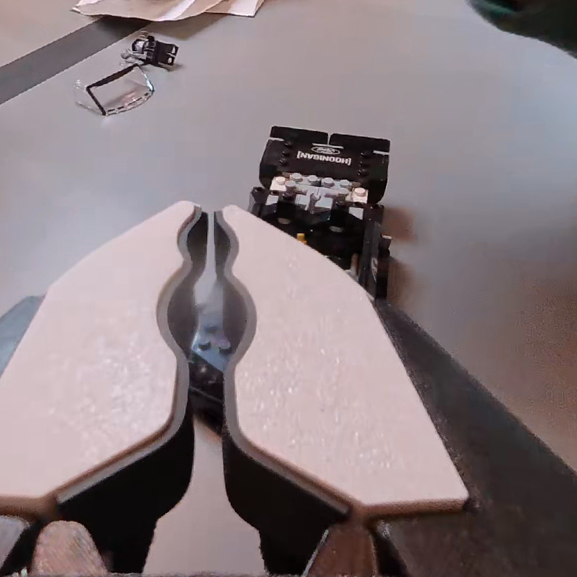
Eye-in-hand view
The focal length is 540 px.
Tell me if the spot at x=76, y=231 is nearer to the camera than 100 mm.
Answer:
no
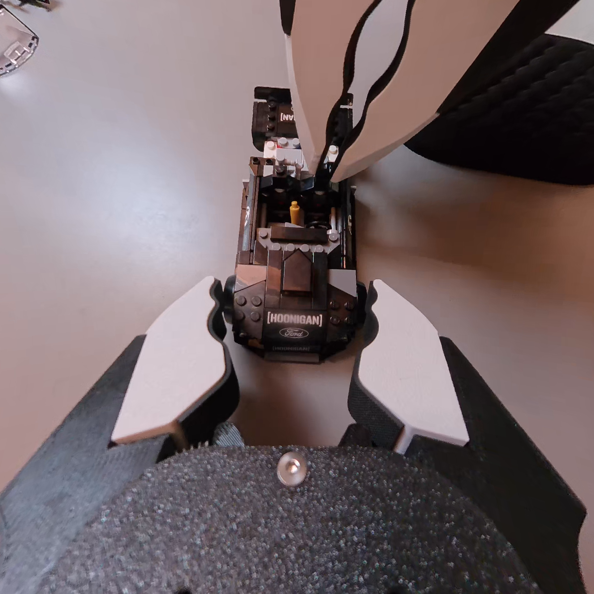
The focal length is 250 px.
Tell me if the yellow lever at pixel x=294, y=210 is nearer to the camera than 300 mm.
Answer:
yes
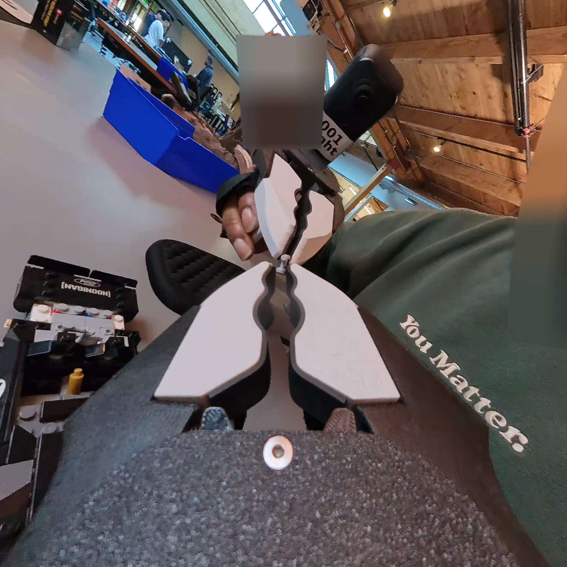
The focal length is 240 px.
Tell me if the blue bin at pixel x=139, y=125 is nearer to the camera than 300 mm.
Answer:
no
